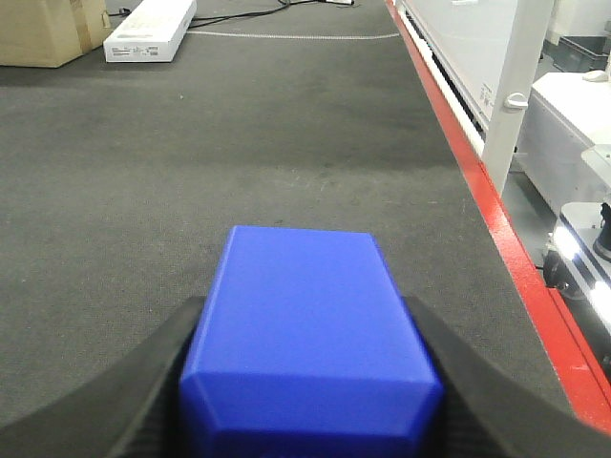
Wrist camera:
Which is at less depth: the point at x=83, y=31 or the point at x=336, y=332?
the point at x=336, y=332
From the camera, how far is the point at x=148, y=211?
549 millimetres
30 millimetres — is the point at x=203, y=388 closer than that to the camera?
no
